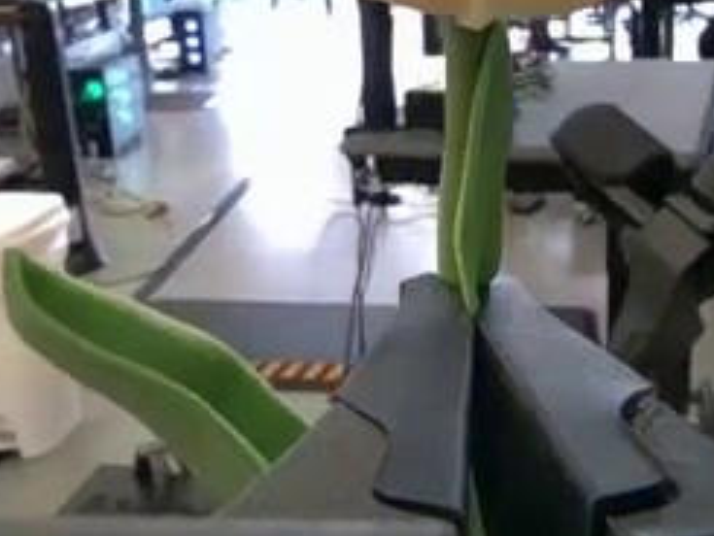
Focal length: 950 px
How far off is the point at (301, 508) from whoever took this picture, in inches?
Estimated at 2.4 in.
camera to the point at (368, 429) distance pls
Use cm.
Around 7.1 cm.
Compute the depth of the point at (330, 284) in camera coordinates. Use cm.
The depth is 316.0 cm.
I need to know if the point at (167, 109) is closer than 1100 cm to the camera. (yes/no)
Yes.
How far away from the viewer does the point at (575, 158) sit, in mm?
341 mm or so.
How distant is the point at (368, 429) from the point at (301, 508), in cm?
Roughly 1.2 cm in a straight line.
